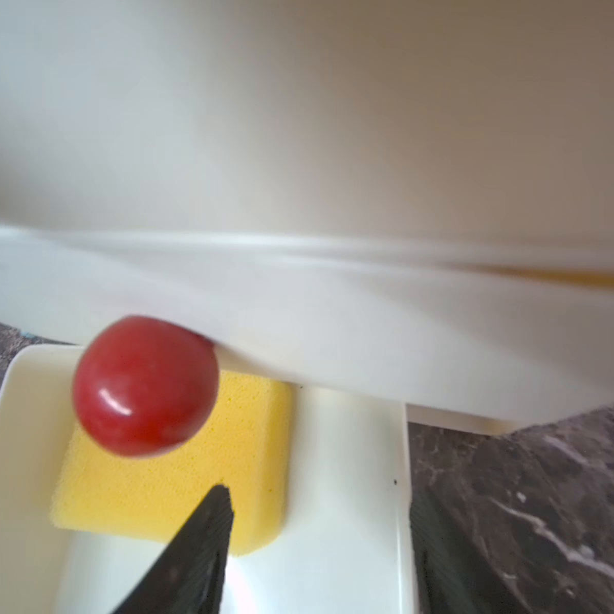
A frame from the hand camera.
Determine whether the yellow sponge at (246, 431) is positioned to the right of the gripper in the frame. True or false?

false

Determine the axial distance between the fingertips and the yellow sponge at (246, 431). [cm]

I'd say 5.1 centimetres.

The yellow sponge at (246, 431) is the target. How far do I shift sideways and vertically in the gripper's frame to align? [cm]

It's 3.2 centimetres to the left and 2.6 centimetres down in the gripper's frame.

